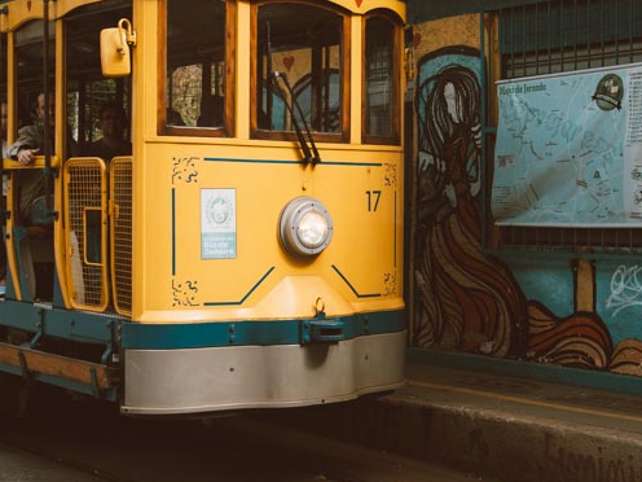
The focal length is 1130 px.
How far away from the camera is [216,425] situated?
339 inches

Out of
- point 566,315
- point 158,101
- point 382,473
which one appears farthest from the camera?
point 566,315

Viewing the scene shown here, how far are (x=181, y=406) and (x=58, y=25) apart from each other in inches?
92.6

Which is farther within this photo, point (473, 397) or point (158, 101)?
point (473, 397)

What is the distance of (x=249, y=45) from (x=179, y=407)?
200 cm

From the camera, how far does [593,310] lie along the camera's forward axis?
8.30 metres

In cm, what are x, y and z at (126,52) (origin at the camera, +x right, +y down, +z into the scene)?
(-103, -99, 599)

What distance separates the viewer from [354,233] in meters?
6.70

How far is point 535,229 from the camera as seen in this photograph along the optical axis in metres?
8.73

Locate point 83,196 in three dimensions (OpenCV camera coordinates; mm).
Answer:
(-1347, -257, 6521)

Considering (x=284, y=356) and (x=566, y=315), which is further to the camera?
(x=566, y=315)

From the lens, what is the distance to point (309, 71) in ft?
22.2

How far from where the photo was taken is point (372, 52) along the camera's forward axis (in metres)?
6.86

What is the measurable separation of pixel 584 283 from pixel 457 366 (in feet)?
5.07

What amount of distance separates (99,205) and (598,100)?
3828 mm

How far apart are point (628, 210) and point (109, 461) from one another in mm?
3926

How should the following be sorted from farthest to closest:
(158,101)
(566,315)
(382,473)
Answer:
(566,315) → (382,473) → (158,101)

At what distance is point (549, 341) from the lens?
8644mm

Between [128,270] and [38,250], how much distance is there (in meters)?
1.28

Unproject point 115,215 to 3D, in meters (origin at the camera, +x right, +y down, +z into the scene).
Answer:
(-1.11, -0.14, 6.22)

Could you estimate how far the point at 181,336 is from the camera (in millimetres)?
5987

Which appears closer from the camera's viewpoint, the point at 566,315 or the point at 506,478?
the point at 506,478

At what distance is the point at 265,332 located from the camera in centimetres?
618
